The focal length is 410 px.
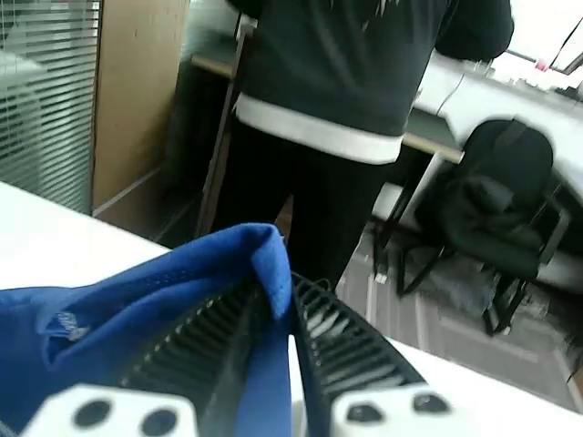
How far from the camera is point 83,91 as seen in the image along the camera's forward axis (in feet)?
3.738

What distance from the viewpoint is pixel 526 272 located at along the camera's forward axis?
1.668 m

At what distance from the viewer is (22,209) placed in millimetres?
593

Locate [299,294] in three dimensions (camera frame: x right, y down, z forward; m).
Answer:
(-0.001, 0.023, 0.126)

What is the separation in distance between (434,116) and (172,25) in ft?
3.941

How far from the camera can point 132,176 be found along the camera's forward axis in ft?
4.947

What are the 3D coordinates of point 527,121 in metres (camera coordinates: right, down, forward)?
(1.018, -0.438, 1.857)

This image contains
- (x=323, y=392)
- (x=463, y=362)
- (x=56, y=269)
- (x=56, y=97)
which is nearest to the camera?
(x=323, y=392)

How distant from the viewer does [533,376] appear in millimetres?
1650

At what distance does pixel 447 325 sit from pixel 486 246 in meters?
0.373

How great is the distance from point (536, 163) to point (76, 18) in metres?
1.746

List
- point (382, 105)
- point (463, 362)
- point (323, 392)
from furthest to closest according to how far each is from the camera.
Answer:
point (463, 362), point (382, 105), point (323, 392)

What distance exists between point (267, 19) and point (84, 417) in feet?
2.686

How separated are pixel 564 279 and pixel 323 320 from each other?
2374mm

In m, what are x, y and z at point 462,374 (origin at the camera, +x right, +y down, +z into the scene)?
(0.232, 0.225, 0.596)

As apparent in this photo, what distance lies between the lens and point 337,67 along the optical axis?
2.497 ft

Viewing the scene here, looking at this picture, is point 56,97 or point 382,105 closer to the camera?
point 382,105

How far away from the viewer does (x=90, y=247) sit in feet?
1.882

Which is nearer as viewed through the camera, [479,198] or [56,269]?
[56,269]

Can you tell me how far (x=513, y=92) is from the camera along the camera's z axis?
1833 mm

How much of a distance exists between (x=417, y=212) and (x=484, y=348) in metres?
0.667

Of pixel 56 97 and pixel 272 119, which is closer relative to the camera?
pixel 272 119

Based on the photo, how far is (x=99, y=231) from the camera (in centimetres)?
60.4
